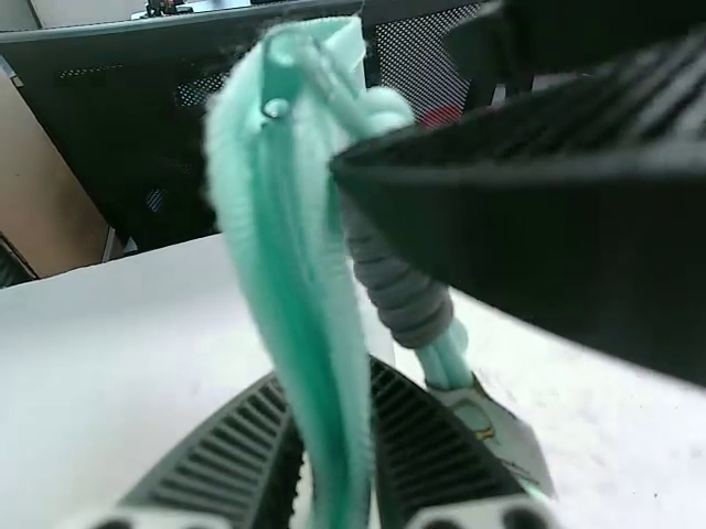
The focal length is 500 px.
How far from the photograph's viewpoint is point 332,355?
0.09 m

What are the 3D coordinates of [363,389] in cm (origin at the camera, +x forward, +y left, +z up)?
(9.9, -0.2, -2.5)

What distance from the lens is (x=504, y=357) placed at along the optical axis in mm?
319

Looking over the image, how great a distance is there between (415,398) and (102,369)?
0.32m

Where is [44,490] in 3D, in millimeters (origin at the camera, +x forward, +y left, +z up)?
(285, 178, -130)

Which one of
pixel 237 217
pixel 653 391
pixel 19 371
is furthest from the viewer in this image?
pixel 19 371

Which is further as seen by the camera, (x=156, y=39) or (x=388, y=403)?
(x=156, y=39)

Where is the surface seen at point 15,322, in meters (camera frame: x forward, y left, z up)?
(0.412, 0.280, -0.048)

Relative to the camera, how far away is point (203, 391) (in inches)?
12.88

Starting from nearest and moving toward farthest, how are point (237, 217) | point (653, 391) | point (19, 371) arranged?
1. point (237, 217)
2. point (653, 391)
3. point (19, 371)

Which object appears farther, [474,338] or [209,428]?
[474,338]

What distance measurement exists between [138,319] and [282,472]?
33.4 cm

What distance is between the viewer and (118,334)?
380 mm

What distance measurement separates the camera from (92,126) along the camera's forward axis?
0.45m

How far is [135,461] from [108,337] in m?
0.12

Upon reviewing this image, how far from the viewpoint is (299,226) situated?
0.09 metres

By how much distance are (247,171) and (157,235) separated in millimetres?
559

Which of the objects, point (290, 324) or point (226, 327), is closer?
point (290, 324)

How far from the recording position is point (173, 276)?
16.70 inches

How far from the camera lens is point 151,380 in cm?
34.1

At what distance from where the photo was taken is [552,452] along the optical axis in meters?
0.26

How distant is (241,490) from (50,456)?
0.940 ft

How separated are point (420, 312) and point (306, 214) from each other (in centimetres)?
3.8
